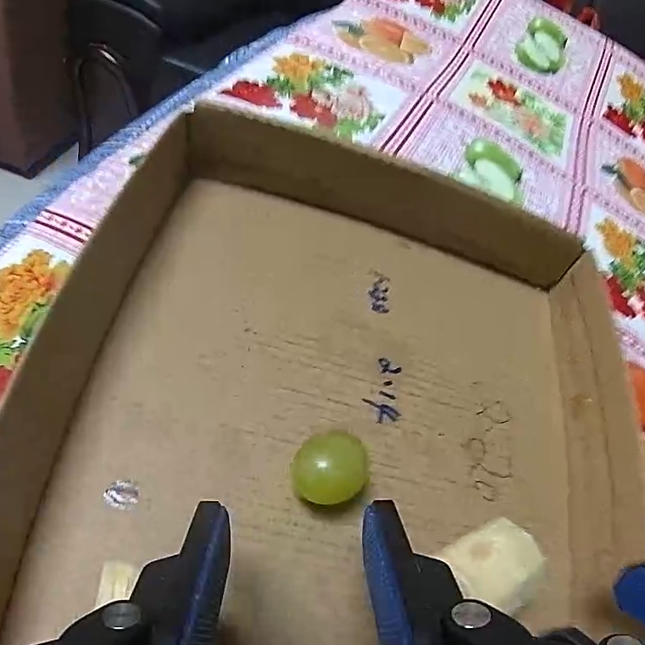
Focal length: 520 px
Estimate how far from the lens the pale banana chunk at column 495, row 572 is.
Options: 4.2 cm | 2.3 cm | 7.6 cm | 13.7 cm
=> 13.7 cm
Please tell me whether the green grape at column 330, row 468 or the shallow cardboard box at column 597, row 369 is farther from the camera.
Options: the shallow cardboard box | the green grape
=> the shallow cardboard box
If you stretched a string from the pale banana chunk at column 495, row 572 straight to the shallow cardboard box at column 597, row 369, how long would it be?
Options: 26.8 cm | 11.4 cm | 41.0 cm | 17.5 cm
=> 11.4 cm
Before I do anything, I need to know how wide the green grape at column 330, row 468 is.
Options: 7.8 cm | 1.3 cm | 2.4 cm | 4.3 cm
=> 2.4 cm
